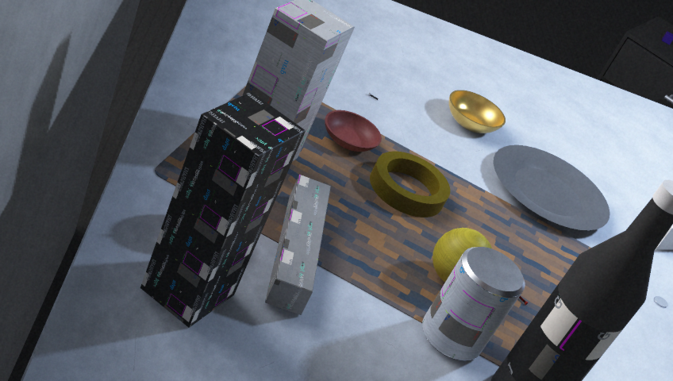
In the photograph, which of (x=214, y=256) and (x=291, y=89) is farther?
(x=291, y=89)

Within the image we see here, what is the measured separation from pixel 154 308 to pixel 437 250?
35.1 centimetres

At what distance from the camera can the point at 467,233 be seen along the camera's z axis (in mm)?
1090

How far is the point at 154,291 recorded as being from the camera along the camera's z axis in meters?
0.921

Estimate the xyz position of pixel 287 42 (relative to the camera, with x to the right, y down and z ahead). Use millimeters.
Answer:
(-56, -170, 1067)

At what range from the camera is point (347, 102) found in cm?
137.2

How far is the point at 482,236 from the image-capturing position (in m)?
1.097

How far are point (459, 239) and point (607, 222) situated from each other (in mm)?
396

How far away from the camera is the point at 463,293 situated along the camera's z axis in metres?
0.975

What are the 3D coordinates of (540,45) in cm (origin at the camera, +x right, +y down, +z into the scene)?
(88.0, -62.4, 401.0)

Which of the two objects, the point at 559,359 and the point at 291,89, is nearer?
the point at 559,359

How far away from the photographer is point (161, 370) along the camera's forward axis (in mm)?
861

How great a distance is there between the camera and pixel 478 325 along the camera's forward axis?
98.5 cm

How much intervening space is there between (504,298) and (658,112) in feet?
3.188

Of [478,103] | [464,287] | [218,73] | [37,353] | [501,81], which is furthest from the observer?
[501,81]

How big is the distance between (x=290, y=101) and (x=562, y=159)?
1.778 ft

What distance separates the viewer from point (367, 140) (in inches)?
51.04

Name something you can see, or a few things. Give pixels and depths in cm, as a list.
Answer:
- can (473, 303): 97.2 cm
